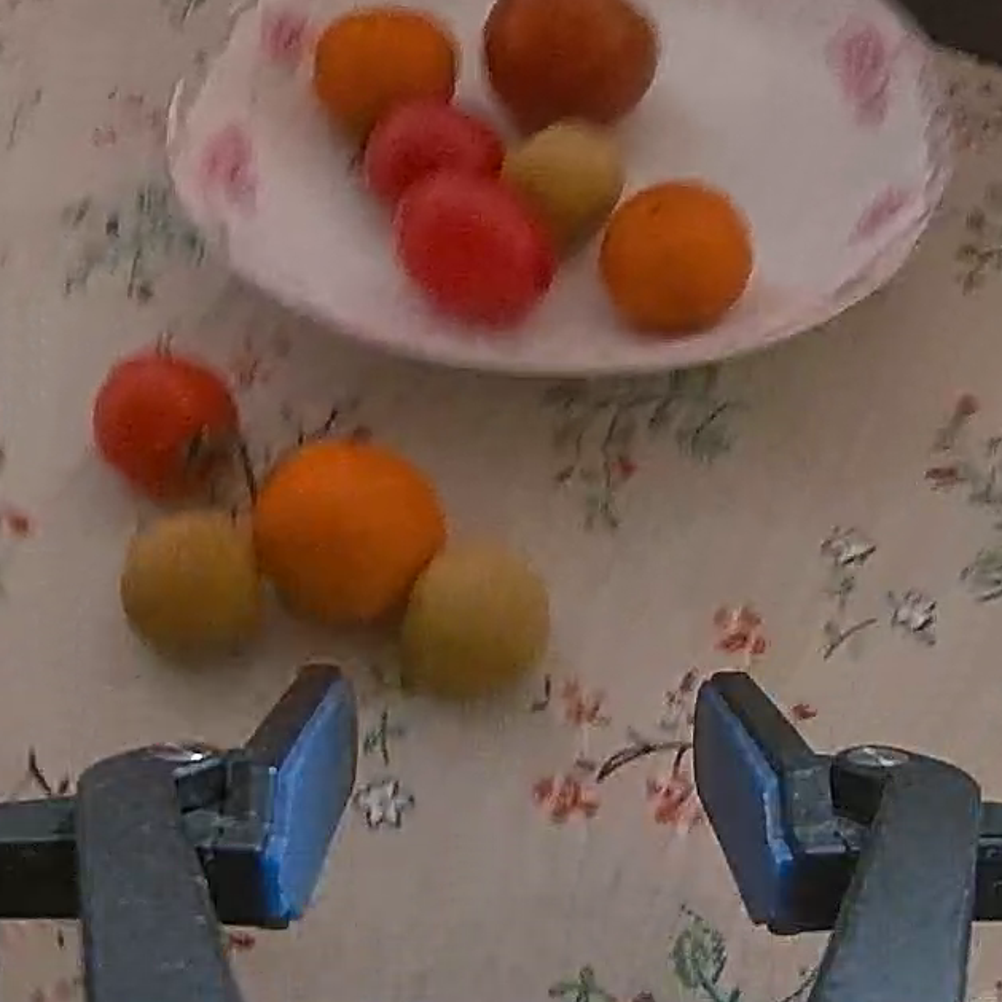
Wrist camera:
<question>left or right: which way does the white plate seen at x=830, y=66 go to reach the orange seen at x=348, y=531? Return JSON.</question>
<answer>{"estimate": "left"}</answer>
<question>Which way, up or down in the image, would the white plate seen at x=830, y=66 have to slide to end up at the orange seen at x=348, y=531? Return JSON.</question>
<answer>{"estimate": "down"}</answer>
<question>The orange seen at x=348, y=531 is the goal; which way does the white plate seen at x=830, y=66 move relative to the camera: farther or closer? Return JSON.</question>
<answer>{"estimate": "closer"}</answer>
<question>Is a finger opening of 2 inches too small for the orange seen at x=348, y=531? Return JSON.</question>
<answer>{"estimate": false}</answer>
